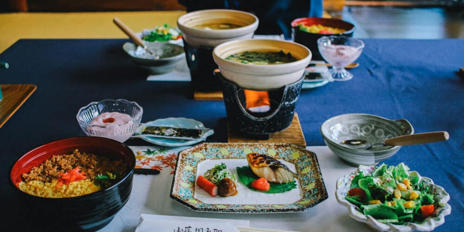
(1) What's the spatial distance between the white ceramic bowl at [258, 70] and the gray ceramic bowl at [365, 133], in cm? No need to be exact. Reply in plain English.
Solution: Somewhere around 23 centimetres.
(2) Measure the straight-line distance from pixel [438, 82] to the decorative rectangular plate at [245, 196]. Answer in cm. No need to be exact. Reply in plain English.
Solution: approx 64 centimetres
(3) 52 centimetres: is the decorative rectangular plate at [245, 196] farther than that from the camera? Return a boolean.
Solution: true
